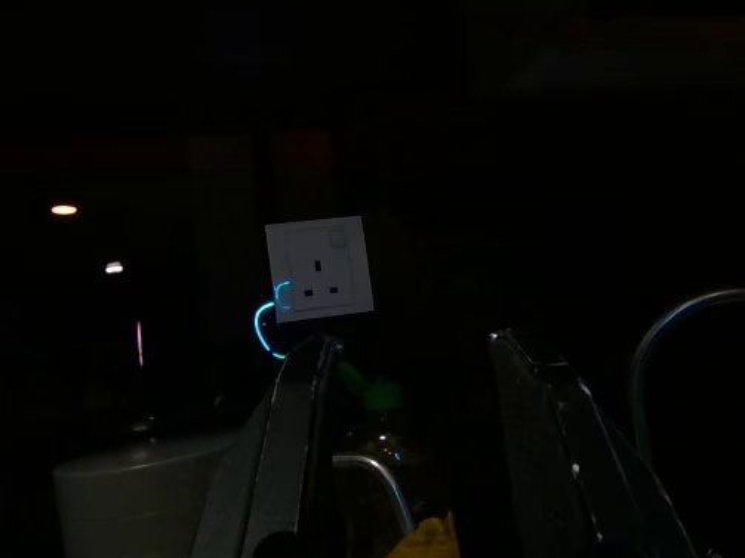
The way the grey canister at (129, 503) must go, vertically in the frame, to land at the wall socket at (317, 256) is up.
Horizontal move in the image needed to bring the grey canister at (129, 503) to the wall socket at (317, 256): right.
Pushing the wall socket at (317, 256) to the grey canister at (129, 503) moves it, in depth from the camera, closer
